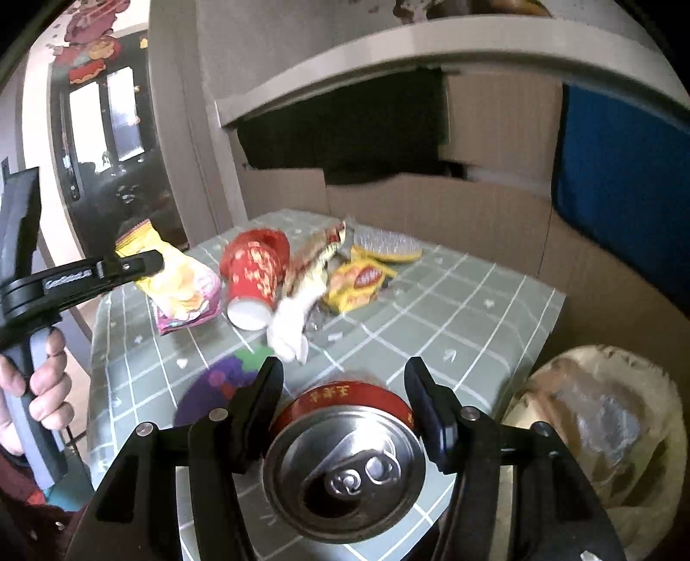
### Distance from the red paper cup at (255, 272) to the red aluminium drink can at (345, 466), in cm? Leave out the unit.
24.0

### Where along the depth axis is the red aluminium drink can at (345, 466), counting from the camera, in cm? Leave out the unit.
7.1

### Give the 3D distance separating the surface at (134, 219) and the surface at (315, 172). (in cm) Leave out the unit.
129.1

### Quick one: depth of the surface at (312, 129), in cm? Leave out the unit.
46.8

